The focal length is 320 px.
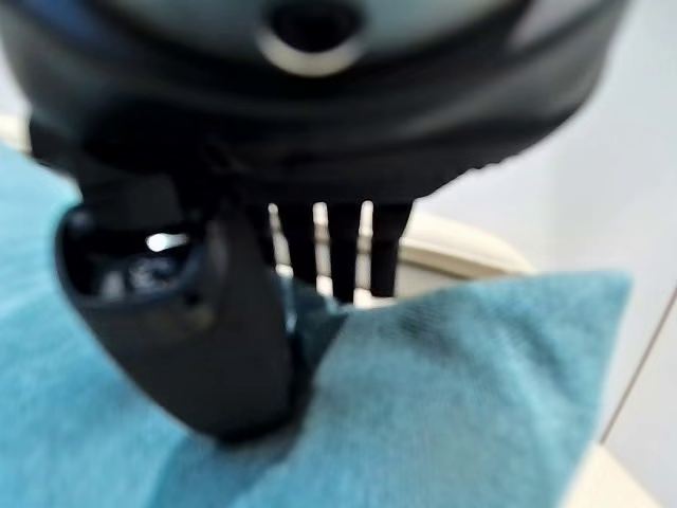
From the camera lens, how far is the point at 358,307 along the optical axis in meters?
0.114

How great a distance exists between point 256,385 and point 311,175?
5.8 cm

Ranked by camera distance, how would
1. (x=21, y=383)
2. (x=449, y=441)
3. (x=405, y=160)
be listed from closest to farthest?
(x=405, y=160)
(x=449, y=441)
(x=21, y=383)

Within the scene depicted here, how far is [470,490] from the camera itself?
8.3 centimetres

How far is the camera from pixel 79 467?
0.329 feet

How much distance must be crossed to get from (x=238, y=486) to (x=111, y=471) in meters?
0.042

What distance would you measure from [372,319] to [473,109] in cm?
6.8

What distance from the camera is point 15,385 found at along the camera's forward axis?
0.363 ft

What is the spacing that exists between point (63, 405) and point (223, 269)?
92 mm

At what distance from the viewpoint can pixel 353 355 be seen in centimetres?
9.7

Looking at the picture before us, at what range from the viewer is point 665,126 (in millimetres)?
486

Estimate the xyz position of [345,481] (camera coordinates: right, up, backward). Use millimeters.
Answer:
(2, -57, -85)

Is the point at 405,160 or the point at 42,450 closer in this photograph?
the point at 405,160

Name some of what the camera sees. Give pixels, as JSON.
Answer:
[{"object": "cloth", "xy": [476, 393]}]

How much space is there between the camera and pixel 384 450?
0.084m

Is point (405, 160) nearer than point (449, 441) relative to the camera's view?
Yes

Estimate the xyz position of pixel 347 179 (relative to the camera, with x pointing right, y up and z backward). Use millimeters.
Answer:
(2, 19, -68)

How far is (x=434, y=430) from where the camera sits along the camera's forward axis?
8.5 cm
